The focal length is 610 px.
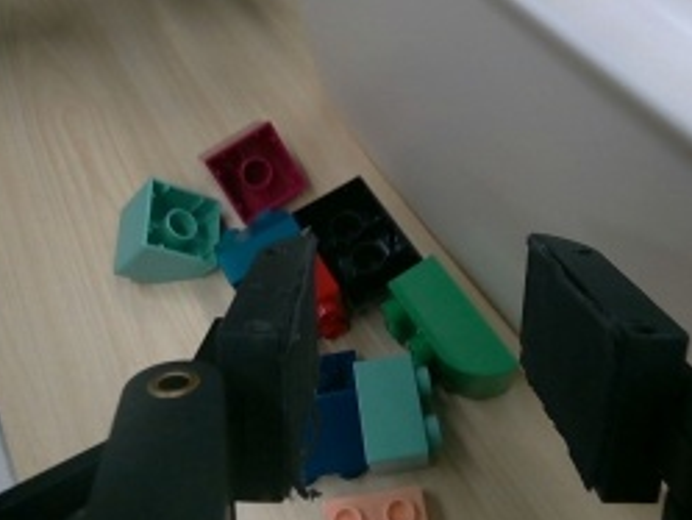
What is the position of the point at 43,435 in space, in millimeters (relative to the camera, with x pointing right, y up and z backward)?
(-113, -65, -231)

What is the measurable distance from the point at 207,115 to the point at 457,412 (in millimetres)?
181

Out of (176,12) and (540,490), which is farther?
(176,12)

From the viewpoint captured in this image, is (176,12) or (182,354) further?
(176,12)

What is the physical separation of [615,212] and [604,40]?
0.213 m

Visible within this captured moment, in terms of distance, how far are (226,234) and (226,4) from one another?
0.514 feet

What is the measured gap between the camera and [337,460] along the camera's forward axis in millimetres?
197

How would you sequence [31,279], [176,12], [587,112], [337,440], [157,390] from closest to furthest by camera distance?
[157,390], [587,112], [337,440], [31,279], [176,12]

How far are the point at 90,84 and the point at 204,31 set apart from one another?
6.4 centimetres

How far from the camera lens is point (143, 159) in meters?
0.285

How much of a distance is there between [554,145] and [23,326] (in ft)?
0.733

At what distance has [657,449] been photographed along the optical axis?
0.073m

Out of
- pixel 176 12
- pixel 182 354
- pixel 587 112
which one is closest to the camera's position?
pixel 587 112

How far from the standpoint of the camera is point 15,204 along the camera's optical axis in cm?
28.2

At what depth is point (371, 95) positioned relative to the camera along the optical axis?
209 mm

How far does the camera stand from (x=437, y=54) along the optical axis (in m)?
0.148

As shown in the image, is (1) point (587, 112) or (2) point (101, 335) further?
(2) point (101, 335)

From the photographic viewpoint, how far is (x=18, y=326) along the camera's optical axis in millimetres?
253

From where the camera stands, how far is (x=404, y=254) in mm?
223

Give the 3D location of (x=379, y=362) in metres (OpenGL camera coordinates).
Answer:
(0.011, -0.033, -0.195)

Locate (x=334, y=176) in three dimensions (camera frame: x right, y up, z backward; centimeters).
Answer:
(-0.5, 3.7, -26.7)

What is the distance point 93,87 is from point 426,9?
22.8cm

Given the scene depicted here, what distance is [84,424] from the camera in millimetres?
231
